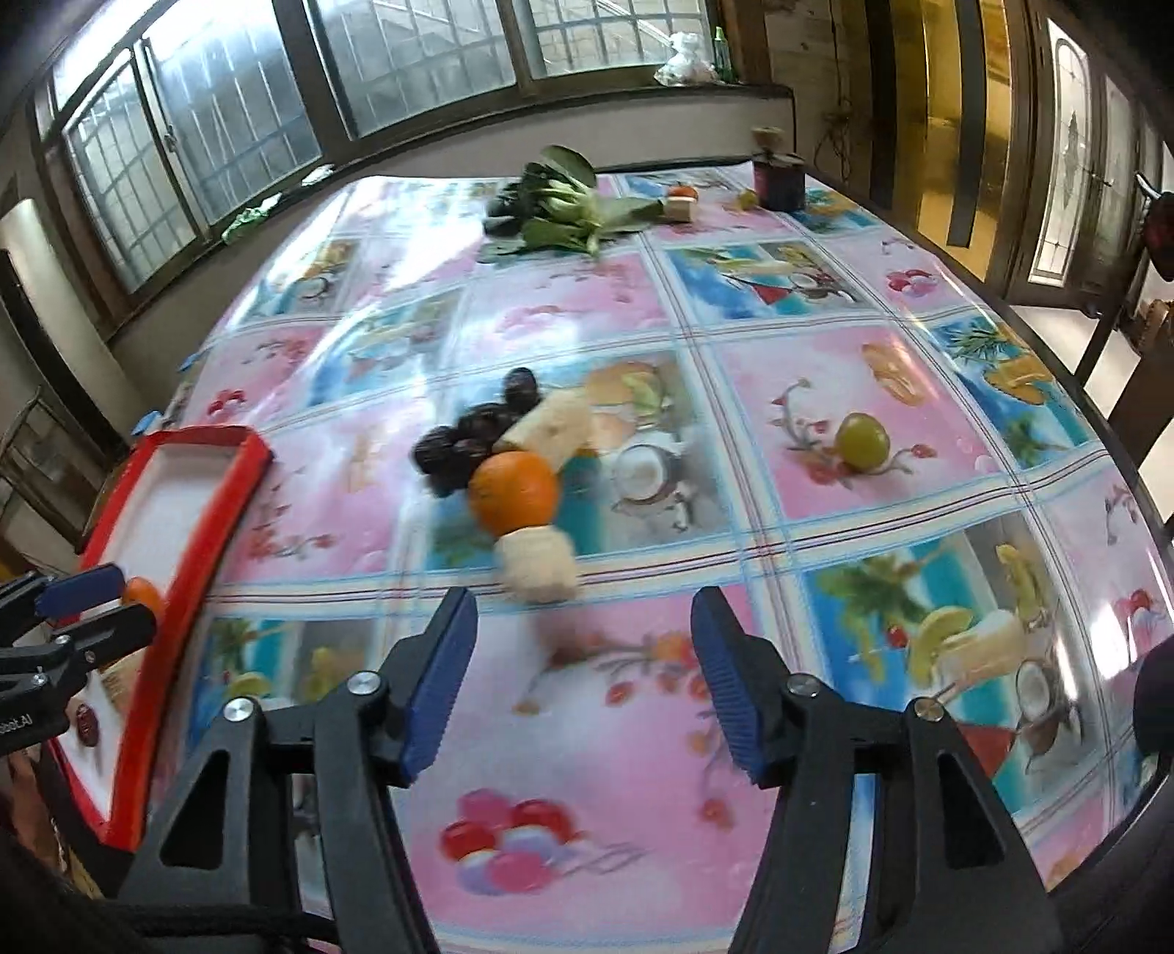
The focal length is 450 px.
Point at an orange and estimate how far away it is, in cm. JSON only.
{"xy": [515, 485], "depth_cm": 16.5}
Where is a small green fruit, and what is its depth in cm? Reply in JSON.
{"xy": [862, 439], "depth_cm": 16.5}
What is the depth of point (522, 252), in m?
0.38
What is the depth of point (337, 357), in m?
0.33
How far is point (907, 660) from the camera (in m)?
0.12
